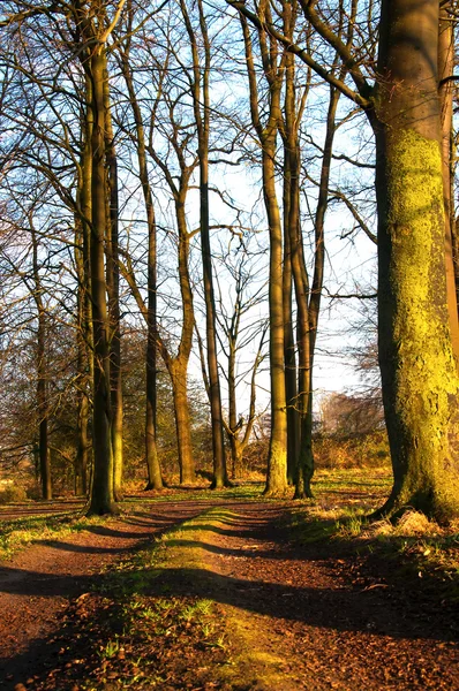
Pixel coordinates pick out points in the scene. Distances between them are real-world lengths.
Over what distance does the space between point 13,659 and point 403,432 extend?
4.70 m

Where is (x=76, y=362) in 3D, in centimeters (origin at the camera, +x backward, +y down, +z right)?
(-1683, 43, -394)

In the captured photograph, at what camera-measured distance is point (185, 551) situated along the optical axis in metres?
7.92

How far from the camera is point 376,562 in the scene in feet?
20.6

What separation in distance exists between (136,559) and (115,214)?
14.5 m

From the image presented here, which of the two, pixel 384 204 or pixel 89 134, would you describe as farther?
pixel 89 134

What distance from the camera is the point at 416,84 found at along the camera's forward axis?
796 centimetres

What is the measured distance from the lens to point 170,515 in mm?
15266

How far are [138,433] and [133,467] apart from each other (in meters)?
2.24

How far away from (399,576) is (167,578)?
2.18 metres

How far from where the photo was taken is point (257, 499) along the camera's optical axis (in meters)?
17.5

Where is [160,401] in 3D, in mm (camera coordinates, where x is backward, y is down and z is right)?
(-38312, 3282, -4026)

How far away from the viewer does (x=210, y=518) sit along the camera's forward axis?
1184cm

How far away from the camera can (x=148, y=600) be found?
18.1 feet

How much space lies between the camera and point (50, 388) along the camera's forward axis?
19.7 m

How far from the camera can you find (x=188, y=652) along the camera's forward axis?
411 cm

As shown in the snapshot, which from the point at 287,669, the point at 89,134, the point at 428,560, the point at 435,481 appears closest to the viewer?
the point at 287,669

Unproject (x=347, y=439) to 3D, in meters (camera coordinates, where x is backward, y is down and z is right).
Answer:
(-36.44, 5.25, 6.60)

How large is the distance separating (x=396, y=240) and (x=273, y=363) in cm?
1100

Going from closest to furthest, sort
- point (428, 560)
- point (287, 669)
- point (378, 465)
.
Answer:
point (287, 669) → point (428, 560) → point (378, 465)

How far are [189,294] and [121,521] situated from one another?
16025 millimetres

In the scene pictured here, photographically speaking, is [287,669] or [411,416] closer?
[287,669]

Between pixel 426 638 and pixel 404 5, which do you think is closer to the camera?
pixel 426 638
